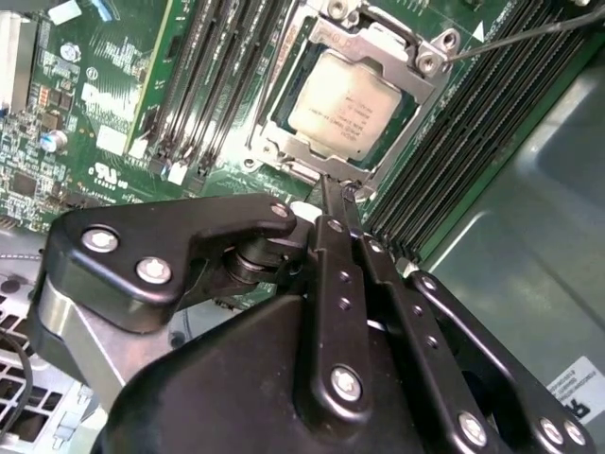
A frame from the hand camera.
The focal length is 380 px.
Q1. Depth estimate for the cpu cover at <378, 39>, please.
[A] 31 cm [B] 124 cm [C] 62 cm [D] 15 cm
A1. [D]

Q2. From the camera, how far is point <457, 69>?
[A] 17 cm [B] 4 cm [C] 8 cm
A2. [A]

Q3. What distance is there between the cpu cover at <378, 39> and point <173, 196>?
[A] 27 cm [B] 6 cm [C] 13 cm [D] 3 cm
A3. [C]

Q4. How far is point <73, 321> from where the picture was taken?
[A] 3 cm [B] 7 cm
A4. [B]

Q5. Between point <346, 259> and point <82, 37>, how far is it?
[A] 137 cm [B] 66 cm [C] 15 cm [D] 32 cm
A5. [C]

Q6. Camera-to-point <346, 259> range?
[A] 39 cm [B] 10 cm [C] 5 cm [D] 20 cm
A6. [B]

